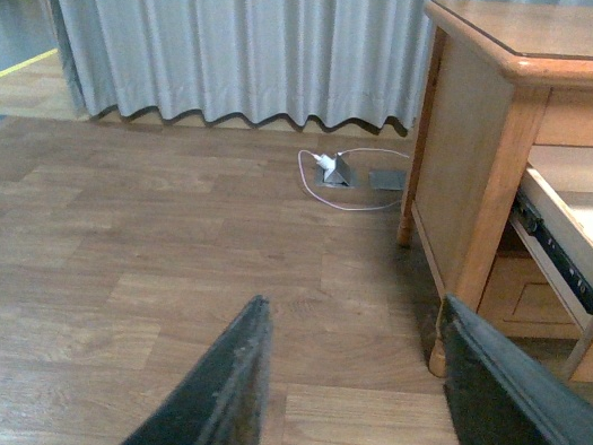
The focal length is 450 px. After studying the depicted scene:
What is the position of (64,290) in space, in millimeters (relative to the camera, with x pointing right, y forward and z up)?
(-463, 905, -137)

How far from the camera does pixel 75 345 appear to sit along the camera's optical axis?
78.9cm

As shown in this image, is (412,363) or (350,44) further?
(350,44)

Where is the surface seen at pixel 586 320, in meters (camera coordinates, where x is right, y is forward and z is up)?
(0.253, 0.384, -0.085)

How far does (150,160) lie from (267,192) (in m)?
0.41

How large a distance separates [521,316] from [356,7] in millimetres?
1127

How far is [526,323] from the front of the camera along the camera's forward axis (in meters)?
0.64

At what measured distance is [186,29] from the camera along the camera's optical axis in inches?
57.53

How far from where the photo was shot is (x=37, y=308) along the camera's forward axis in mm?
863

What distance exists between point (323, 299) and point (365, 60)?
37.15 inches

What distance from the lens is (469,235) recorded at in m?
0.56

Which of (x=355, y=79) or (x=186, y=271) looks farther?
(x=355, y=79)

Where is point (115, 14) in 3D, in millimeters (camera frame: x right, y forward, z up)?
(-571, 1428, 659)

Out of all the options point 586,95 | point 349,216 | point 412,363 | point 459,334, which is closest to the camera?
point 459,334

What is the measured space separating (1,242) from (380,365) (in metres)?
0.88

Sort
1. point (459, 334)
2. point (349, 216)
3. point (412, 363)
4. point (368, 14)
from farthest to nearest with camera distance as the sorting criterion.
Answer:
1. point (368, 14)
2. point (349, 216)
3. point (412, 363)
4. point (459, 334)

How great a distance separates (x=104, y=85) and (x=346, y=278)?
1175 mm

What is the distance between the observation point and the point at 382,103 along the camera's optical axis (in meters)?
1.57

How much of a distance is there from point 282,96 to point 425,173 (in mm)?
853

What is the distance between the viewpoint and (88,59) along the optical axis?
151.8 centimetres

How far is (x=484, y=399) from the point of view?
0.08 metres

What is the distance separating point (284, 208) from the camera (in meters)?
1.18

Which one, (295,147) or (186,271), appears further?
(295,147)
